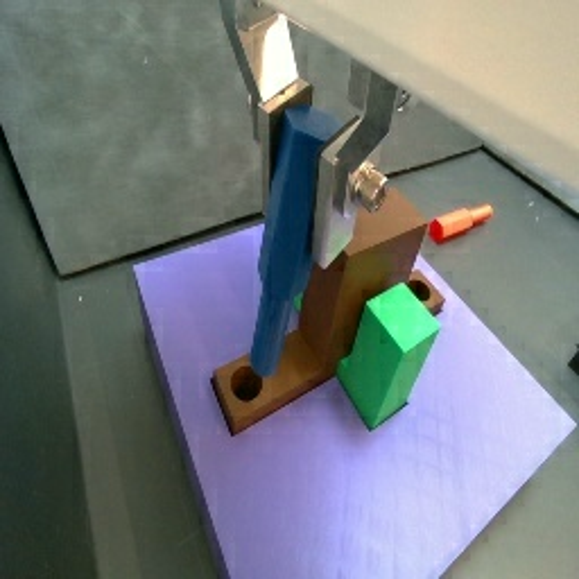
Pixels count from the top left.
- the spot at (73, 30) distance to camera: 32.7 centimeters
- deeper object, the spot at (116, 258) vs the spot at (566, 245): the spot at (566, 245)
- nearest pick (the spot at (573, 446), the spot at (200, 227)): the spot at (573, 446)
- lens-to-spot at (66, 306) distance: 31.1 centimeters
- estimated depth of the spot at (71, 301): 31.4 centimeters
